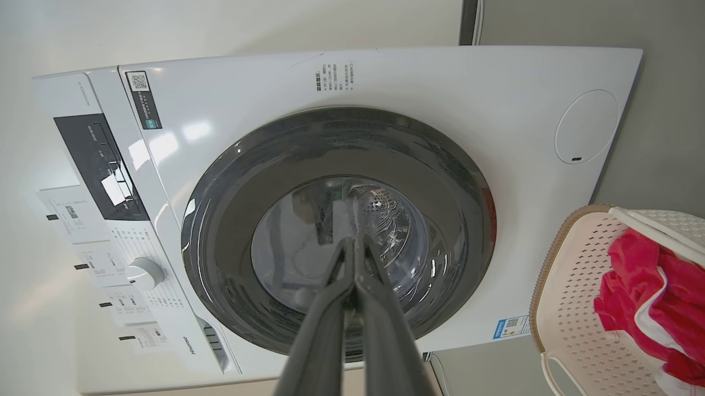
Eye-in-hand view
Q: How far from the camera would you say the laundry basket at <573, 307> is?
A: 471 millimetres
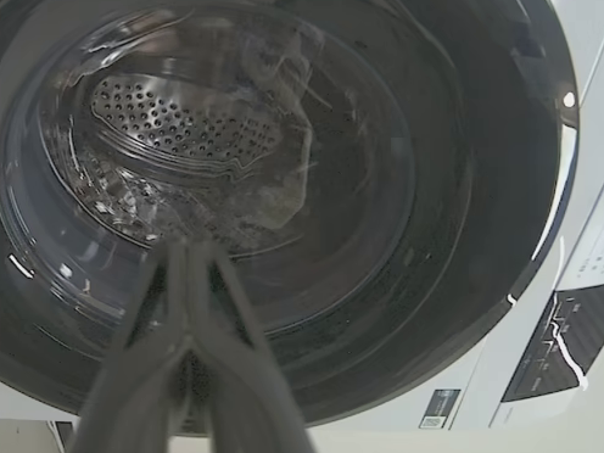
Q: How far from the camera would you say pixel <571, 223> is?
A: 550 millimetres
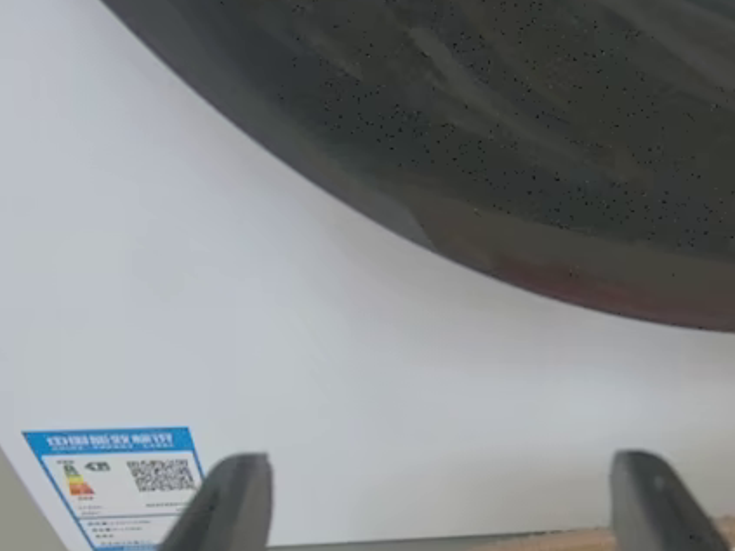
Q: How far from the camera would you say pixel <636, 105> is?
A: 239 millimetres
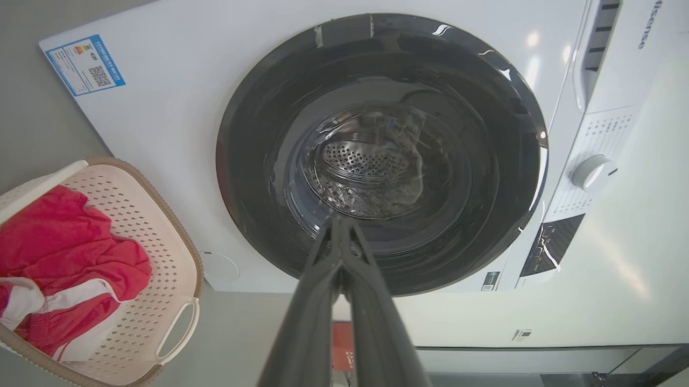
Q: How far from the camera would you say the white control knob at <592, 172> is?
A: 425 millimetres
